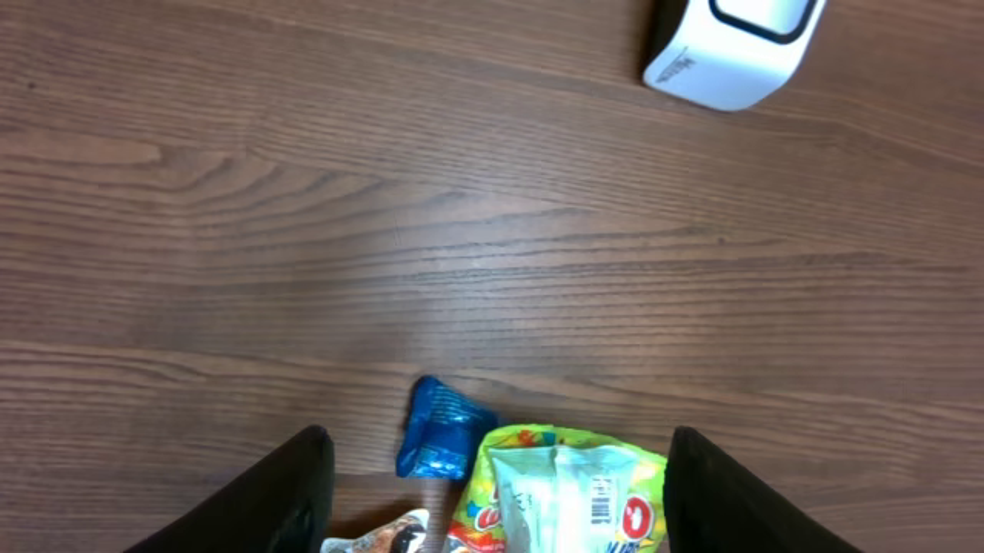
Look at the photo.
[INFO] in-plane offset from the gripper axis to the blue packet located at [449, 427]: 3 cm to the left, 15 cm down
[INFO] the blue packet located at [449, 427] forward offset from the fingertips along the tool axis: 17 cm
